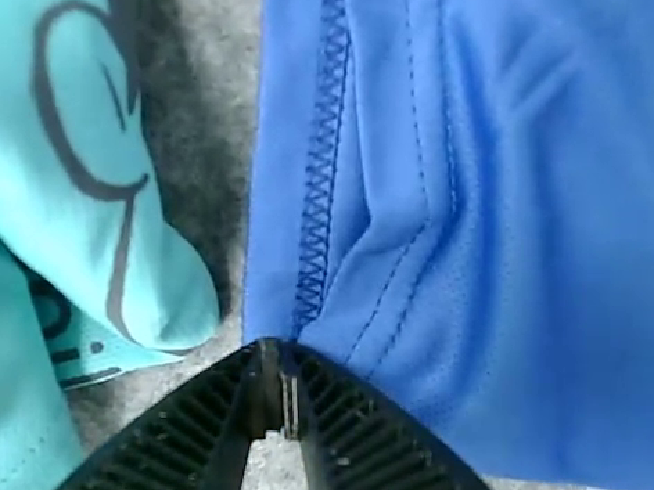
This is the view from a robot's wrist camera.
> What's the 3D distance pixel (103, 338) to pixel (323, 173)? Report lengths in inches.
2.2
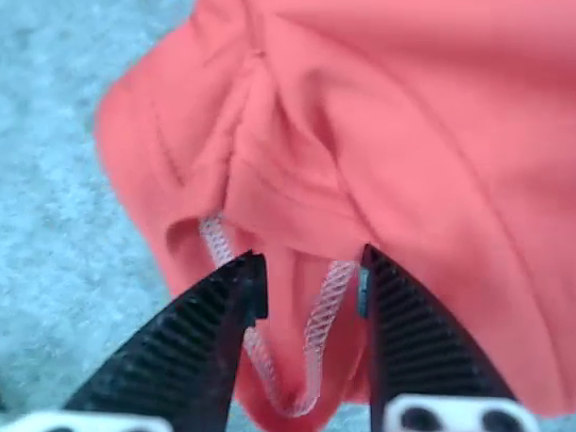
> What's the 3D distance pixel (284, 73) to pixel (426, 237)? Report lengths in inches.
2.3
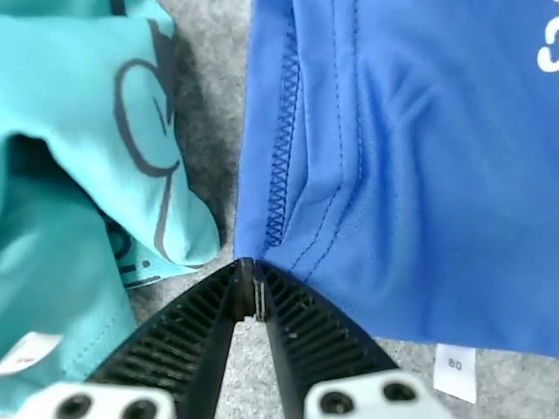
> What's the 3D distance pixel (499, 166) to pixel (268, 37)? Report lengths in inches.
3.1
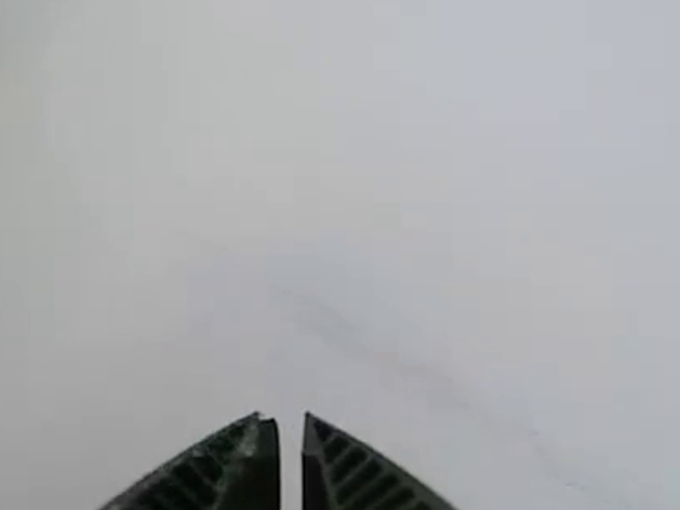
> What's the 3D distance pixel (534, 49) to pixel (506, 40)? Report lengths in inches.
0.5
